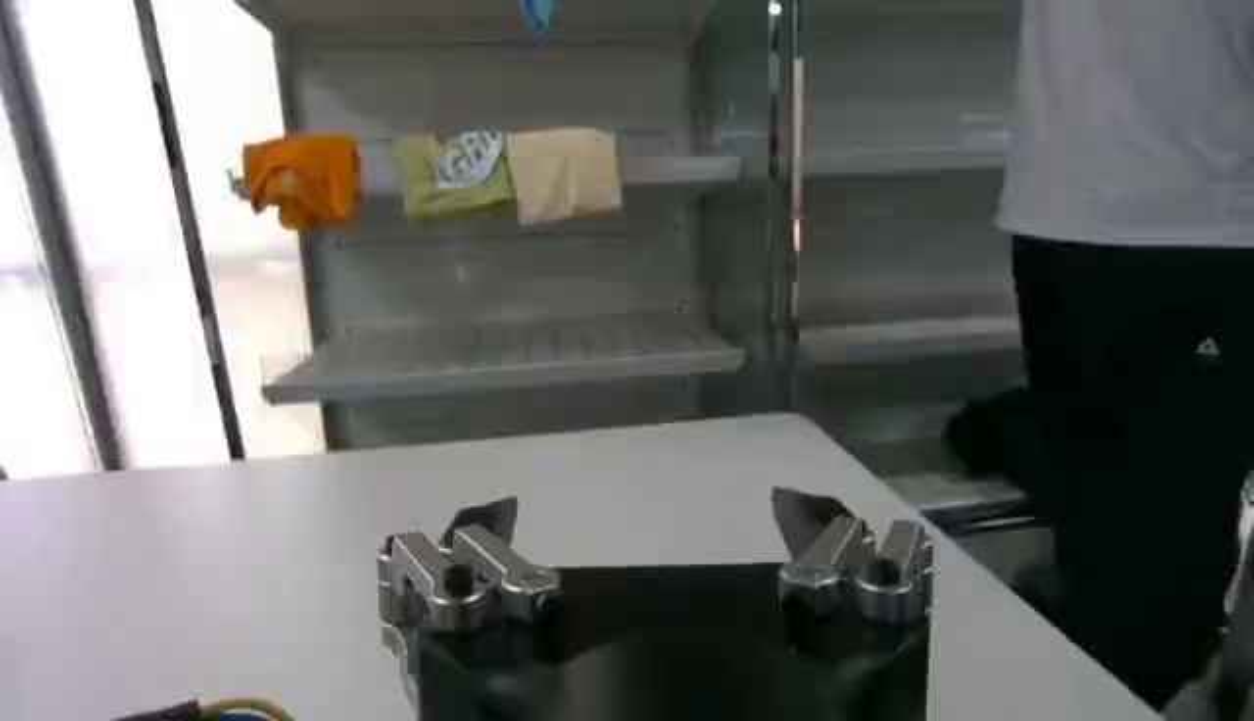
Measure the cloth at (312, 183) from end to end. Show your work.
Physical size: about 19.0 cm
Opposite edges: (245, 183), (359, 183)
Apparent size = 359 - 245 = 114 px
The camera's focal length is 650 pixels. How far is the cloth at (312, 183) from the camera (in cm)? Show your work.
Distance = focal length * physical size / apparent size = 650 * 19.0 / 114 = 108.3 cm
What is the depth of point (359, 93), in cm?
144.5
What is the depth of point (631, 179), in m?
1.180
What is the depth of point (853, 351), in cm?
130.1
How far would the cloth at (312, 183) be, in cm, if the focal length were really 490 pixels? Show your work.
Distance = focal length * physical size / apparent size = 490 * 19.0 / 114 = 81.7 cm
